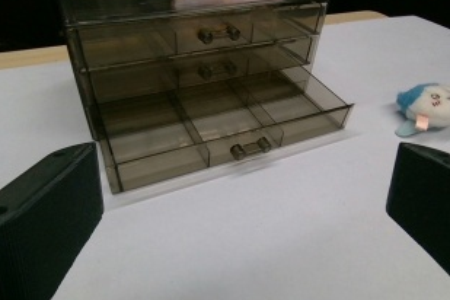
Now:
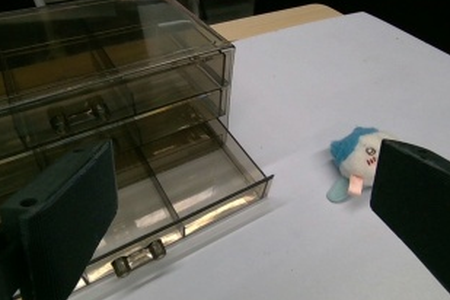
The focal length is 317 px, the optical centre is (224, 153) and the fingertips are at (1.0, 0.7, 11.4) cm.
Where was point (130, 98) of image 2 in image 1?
[251, 27]
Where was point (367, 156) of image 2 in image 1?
[432, 99]
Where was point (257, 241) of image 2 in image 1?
[339, 154]
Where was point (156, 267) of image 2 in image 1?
[260, 162]
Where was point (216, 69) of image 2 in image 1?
[308, 23]
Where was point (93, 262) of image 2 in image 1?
[217, 140]
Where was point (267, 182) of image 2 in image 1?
[348, 109]
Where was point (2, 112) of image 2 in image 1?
[149, 21]
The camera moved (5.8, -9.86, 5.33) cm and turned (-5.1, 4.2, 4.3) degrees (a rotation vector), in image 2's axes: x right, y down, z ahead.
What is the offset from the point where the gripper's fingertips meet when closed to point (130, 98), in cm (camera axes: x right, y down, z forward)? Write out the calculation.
In image 1: (251, 27)
Lens distortion: small
Without the rotation = (251, 27) rotated by (5.1, -4.2, -4.3) degrees = (217, -7)
Shift in y = -7 − 98 = -105 px
Pixels from centre = -7 − 153 = -160 px
Depth = (focal length × move down − pixels from centre × move ahead) / shift = (317 × (-9.86) − (-160) × 5.33) / (-105) = (-3125.62 − (-852.8)) / (-105) = -2272.82 / (-105) = 21.6 cm
Right of the camera = (x − centre x) × depth / focal length = (130 − 224) × 21.6 / 317 = -6.4 cm
Down from the camera = (y − centre y) × depth / focal length = (98 − 153) × 21.6 / 317 = -3.7 cm
Offset = (right, down, depth) − fingertips = (-6.4, -3.7, 21.6) − (1.0, 0.7, 11.4) = (-7.4, -4.4, 10.2) cm
Between the fingers? no
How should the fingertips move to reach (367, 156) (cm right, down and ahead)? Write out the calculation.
In image 1: (432, 99)
Lens distortion: small
Without the rotation = (432, 99) rotated by (5.1, -4.2, -4.3) degrees = (399, 58)
Shift in y = 58 − 156 = -98 px
Pixels from centre = 58 − 153 = -95 px
Depth = (focal length × move down − pixels from centre × move ahead) / shift = (317 × (-9.86) − (-95) × 5.33) / (-98) = (-3125.62 − (-506.35)) / (-98) = -2619.27 / (-98) = 26.7 cm
Right of the camera = (x − centre x) × depth / focal length = (367 − 224) × 26.7 / 317 = 12.0 cm
Down from the camera = (y − centre y) × depth / focal length = (156 − 153) × 26.7 / 317 = 0.3 cm
Offset = (right, down, depth) − fingertips = (12.0, 0.3, 26.7) − (1.0, 0.7, 11.4) = (11.0, -0.4, 15.3) cm
Between the fingers? no
